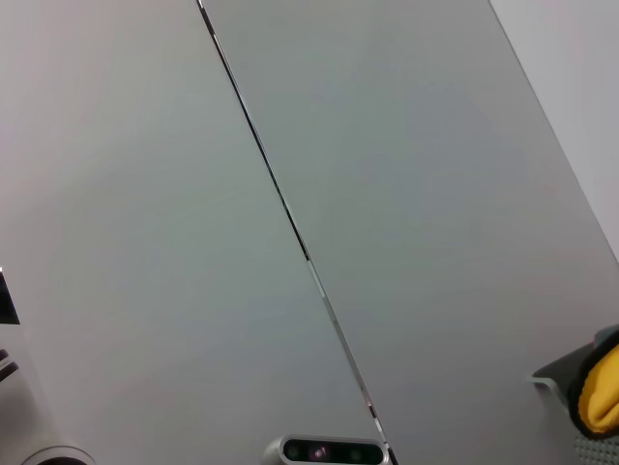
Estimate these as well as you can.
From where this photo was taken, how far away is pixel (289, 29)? 82.6 cm
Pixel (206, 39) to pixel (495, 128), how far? 42.2 cm
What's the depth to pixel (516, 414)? 76.7 cm
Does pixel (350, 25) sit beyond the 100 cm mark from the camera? no
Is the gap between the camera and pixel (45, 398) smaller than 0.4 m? no
